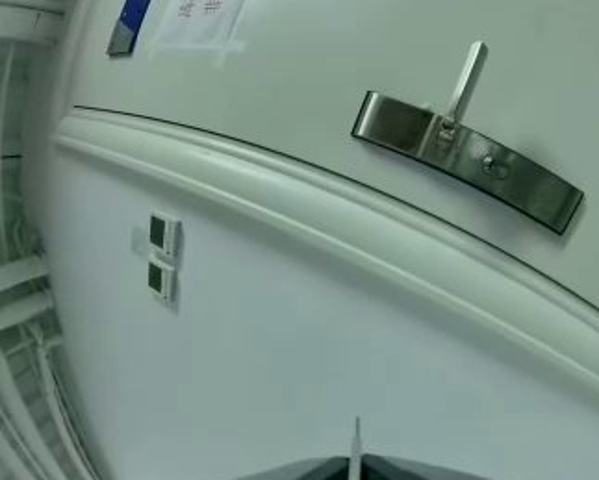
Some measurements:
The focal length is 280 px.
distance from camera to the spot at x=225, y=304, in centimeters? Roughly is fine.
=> approximately 57 centimeters
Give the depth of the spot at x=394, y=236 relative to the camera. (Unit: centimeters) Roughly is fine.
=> approximately 39 centimeters
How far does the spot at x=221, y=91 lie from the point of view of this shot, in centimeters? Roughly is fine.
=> approximately 51 centimeters
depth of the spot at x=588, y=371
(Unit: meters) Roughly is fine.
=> approximately 0.25 meters
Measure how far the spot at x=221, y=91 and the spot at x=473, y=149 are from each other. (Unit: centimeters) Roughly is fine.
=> approximately 42 centimeters
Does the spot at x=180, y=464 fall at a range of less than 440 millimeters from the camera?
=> no
